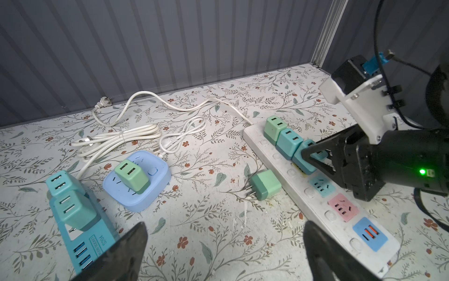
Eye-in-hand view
The approach-axis offset between the TCP and the white power strip near (311, 202) is 12.9 cm.
Laterally, the white power strip near (311, 202) lies away from the gripper tips by 14.7 cm to the right.
Compared with the fingertips, the blue round socket block near (136, 202) sits off to the side by 14.6 cm to the left.
The approach depth from the fingertips to the green plug near (130, 173) is about 14.1 cm.
The side offset from the fingertips to the green plug near (130, 173) works out to 14.6 cm to the left.
